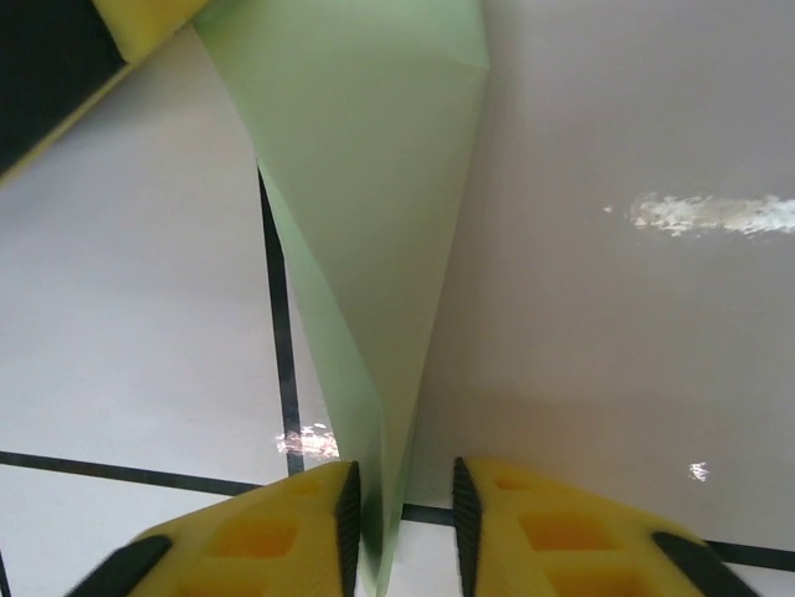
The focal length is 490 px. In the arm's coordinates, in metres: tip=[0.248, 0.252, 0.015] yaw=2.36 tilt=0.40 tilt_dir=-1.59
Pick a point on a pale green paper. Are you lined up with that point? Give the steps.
Pale green paper: at (357, 93)
Spot straight below the gripper: (412, 475)
Gap right in the image ≈ -0.006 m
Gap up in the image ≈ 0.070 m
Image right, in the arm's axes = (cos(yaw), sin(yaw)) = (cos(2.36), sin(2.36)) = (-0.710, 0.704)
Image up, in the arm's axes = (-sin(yaw), cos(yaw)) = (-0.704, -0.710)
Move = gap right * image right + gap up * image up = -0.006 * (-0.710, 0.704) + 0.070 * (-0.704, -0.710) = (-0.045, -0.054) m
Goal = tip + move = (0.248, 0.252) + (-0.045, -0.054) = (0.203, 0.198) m
Length of the move = sqrt((-0.045)^2 + (-0.054)^2) = 0.070 m
Lined up (within 0.02 m)? 0.070 >= 0.02, so no
